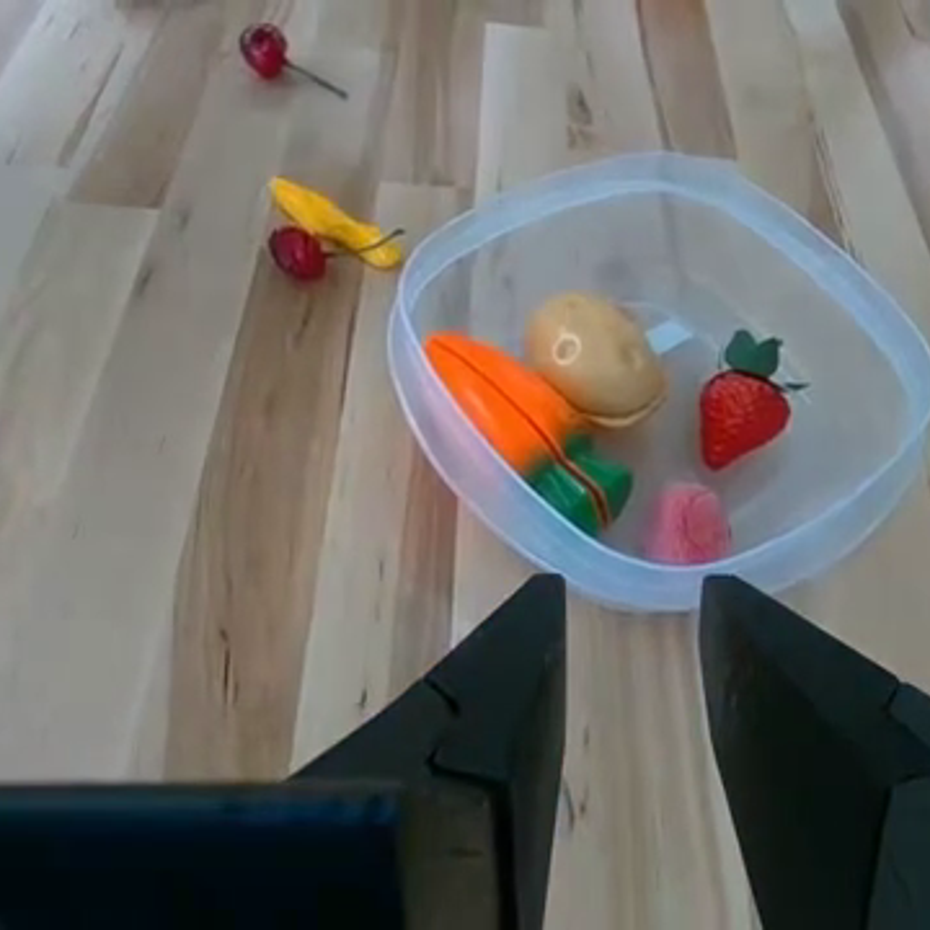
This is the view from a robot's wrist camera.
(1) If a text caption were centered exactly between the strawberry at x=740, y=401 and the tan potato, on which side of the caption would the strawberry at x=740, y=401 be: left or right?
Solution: Right.
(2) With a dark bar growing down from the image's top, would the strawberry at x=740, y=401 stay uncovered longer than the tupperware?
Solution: Yes.
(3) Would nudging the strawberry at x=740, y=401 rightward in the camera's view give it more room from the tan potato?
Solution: Yes.
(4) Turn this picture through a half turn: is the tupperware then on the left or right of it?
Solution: Left.
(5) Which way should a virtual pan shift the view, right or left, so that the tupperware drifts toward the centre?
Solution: Right.
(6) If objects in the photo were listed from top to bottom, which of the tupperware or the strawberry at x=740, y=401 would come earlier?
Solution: The tupperware.
